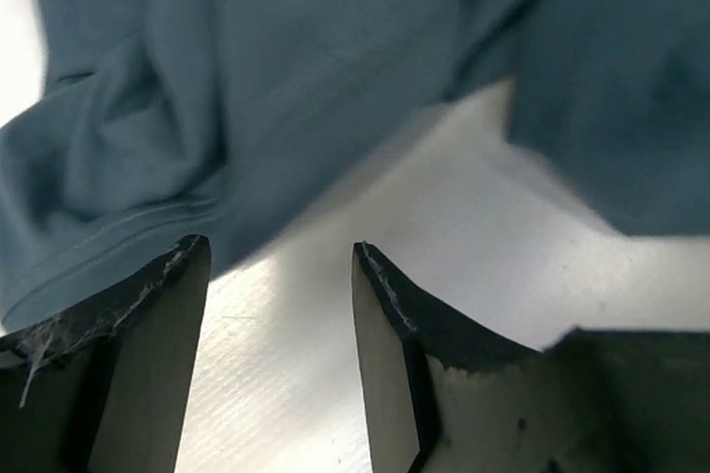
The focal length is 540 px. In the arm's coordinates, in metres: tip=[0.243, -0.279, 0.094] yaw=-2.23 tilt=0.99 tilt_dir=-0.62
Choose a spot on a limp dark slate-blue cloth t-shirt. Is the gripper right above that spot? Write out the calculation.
Limp dark slate-blue cloth t-shirt: at (248, 15)
Going straight down, the gripper lands at: (297, 252)
Error right in the picture ≈ -0.008 m
Error up in the picture ≈ 0.064 m
Picture right, in the arm's axes = (cos(yaw), sin(yaw)) = (cos(-2.23), sin(-2.23)) = (-0.612, -0.790)
Picture up, in the arm's axes = (-sin(yaw), cos(yaw)) = (0.790, -0.612)
Move = error right × picture right + error up × picture up = -0.008 × (-0.612, -0.790) + 0.064 × (0.790, -0.612) = (0.055, -0.033) m
New position = tip + move = (0.243, -0.279) + (0.055, -0.033) = (0.298, -0.312) m
Length of the move = √(0.055² + (-0.033)²) = 0.064 m
Lined up (within 0.02 m)? 0.064 ≥ 0.02, so no
